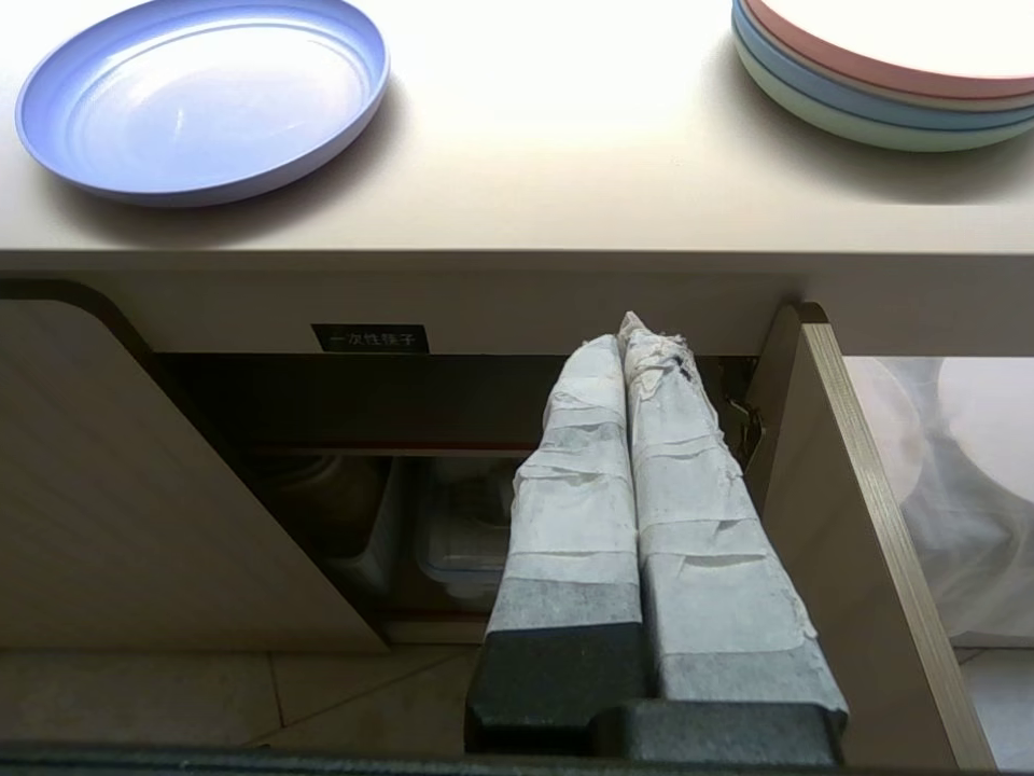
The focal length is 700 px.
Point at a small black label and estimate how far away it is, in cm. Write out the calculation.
Pixel: (369, 337)
Edge pixels: (317, 339), (427, 339)
Span in pixels = 427 - 317 = 110 px
Actual span: about 6.4 cm
Depth = focal length * actual span / span in pixels = 700 * 6.4 / 110 = 40.7 cm
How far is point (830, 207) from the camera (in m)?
0.35
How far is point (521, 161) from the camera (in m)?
0.37
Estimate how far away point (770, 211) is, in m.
0.35
